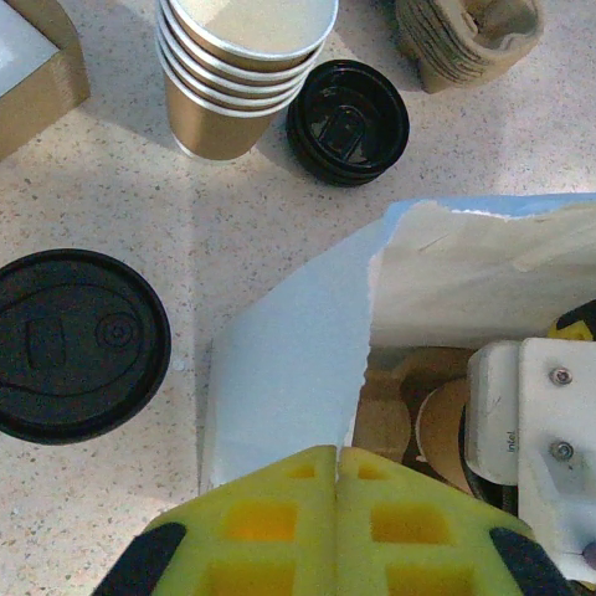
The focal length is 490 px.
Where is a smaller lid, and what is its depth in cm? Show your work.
Position in the image: (348, 121)
Edges: (314, 175), (382, 74)
Span in pixels = sqrt((382 - 314)**2 + (175 - 74)**2) = 122 px
Actual span ~ 9.5 cm
Depth = focal length * actual span / span in pixels = 490 * 9.5 / 122 = 38.2 cm
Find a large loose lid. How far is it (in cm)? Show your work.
Position in the image: (60, 345)
Edges: (61, 250), (61, 443)
Span in pixels = 443 - 250 = 193 px
Actual span ~ 8.5 cm
Depth = focal length * actual span / span in pixels = 490 * 8.5 / 193 = 21.6 cm
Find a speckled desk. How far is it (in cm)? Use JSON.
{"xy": [180, 224], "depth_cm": 33.9}
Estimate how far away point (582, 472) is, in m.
0.125
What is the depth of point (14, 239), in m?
0.300
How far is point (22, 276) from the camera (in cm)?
20.8
